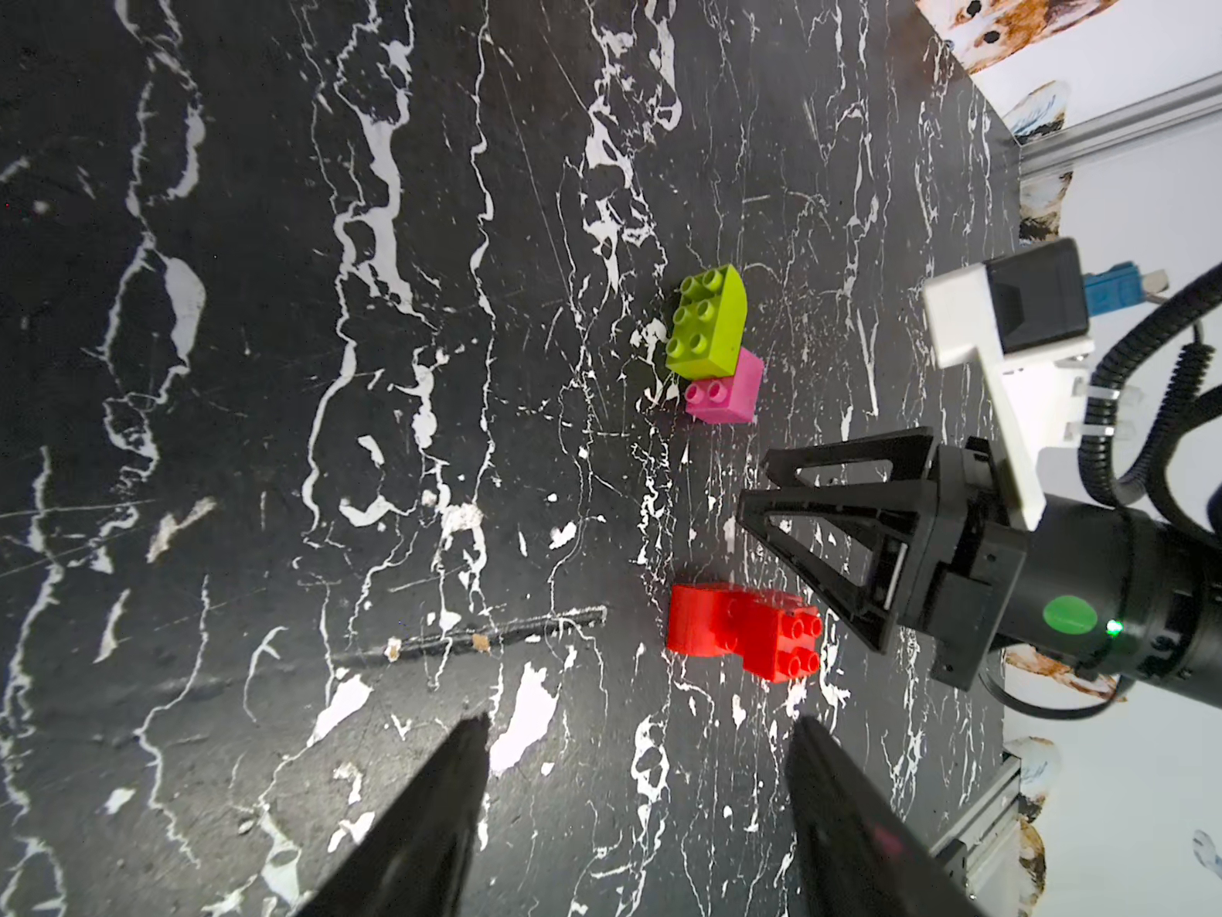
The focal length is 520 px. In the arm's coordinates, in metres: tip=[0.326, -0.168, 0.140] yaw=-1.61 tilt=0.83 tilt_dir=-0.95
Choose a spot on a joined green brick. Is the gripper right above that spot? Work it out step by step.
Joined green brick: pixel (706, 322)
Spot straight below the gripper: (414, 599)
Gap right in the image ≈ 0.123 m
Gap up in the image ≈ 0.109 m
Image right, in the arm's axes = (cos(yaw), sin(yaw)) = (cos(-1.61), sin(-1.61)) = (-0.039, -0.999)
Image up, in the arm's axes = (-sin(yaw), cos(yaw)) = (0.999, -0.039)
Move = gap right × image right + gap up × image up = 0.123 × (-0.039, -0.999) + 0.109 × (0.999, -0.039) = (0.104, -0.127) m
Target = tip + move = (0.326, -0.168) + (0.104, -0.127) = (0.430, -0.295) m
Length of the move = √(0.104² + (-0.127)²) = 0.164 m
Lined up (within 0.02 m)? 0.164 ≥ 0.02, so no
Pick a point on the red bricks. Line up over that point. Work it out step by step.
Red bricks: pixel (745, 632)
Spot straight below the gripper: (414, 599)
Gap right in the image ≈ 0.145 m
Gap up in the image ≈ -0.033 m
Image right, in the arm's axes = (cos(yaw), sin(yaw)) = (cos(-1.61), sin(-1.61)) = (-0.039, -0.999)
Image up, in the arm's axes = (-sin(yaw), cos(yaw)) = (0.999, -0.039)
Move = gap right × image right + gap up × image up = 0.145 × (-0.039, -0.999) + (-0.033) × (0.999, -0.039) = (-0.039, -0.144) m
Target = tip + move = (0.326, -0.168) + (-0.039, -0.144) = (0.287, -0.312) m
Length of the move = √((-0.039)² + (-0.144)²) = 0.149 m
Lined up before moving (within 0.02 m)? 0.149 ≥ 0.02, so no
